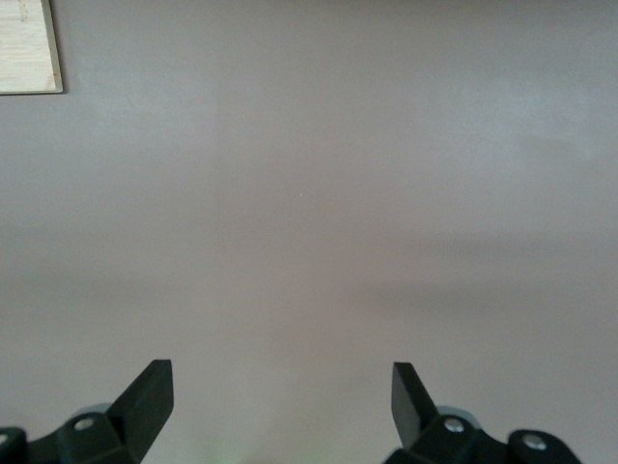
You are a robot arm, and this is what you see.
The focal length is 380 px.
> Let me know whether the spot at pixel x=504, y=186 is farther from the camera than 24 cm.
Yes.
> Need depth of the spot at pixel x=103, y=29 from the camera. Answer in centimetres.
~51.8 cm.
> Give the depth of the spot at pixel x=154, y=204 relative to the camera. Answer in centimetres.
~57.2 cm.
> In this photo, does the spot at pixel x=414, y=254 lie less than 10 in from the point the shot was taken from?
No.
